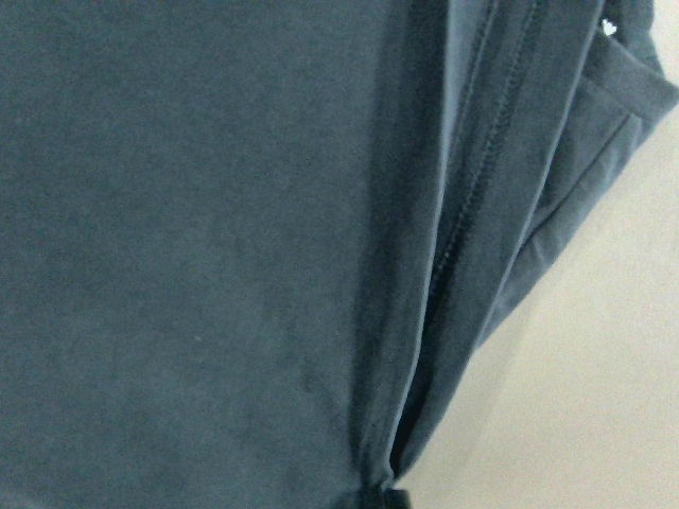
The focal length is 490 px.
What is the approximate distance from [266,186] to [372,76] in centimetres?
5.7

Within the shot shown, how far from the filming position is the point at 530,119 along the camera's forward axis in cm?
17.7

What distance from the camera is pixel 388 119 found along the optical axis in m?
0.183

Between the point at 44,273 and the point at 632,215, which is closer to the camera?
the point at 44,273

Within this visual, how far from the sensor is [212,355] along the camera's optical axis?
181 millimetres

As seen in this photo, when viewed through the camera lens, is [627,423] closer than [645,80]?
No

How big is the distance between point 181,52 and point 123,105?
2.8cm

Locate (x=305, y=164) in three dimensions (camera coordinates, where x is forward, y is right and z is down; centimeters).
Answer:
(18.3, -1.3, -3.3)

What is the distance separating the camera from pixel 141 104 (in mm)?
173

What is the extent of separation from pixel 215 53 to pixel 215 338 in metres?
0.103

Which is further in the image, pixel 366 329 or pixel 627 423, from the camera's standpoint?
pixel 627 423

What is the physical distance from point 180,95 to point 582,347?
0.183 meters

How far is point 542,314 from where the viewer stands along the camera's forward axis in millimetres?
193

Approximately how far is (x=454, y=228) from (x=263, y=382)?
90 mm

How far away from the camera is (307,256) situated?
0.606ft

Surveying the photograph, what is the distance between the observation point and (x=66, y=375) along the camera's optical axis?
0.168m

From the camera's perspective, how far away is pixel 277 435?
179 millimetres

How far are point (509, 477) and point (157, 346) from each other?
14.6 centimetres

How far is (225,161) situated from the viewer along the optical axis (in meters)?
0.179

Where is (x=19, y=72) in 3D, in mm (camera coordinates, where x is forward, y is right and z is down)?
(165, -108, -61)

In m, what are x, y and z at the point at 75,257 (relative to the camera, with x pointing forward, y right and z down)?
(0.171, -0.092, 0.001)
